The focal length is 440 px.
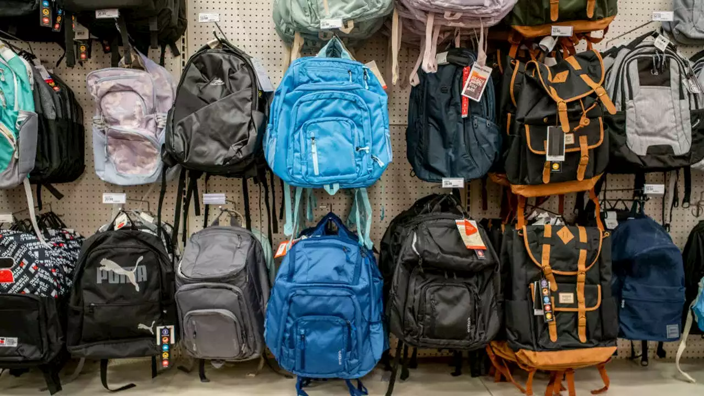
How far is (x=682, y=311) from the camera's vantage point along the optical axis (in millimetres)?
2098

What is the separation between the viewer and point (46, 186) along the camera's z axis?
2.03 m

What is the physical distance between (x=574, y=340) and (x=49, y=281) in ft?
7.32

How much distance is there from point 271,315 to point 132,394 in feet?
2.45

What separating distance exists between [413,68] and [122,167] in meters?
1.44

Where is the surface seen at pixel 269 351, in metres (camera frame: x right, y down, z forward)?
(-0.42, 0.79, 2.24)

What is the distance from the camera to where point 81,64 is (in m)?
2.11

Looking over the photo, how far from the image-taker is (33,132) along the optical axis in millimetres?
1816

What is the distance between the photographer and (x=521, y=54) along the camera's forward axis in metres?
2.07

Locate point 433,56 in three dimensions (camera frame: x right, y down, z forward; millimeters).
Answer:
(355, -612, 1899)

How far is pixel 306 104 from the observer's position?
68.9 inches

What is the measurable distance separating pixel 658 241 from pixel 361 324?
1.42 m

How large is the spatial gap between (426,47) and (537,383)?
64.2 inches

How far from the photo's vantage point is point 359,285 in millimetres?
1782

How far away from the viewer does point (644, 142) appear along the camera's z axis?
1923 mm

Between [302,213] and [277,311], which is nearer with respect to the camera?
[277,311]

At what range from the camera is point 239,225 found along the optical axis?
218cm

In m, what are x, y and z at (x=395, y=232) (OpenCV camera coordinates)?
(0.20, 0.16, 2.01)

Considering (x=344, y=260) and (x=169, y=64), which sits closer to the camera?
(x=344, y=260)

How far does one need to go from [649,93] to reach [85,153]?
8.66ft
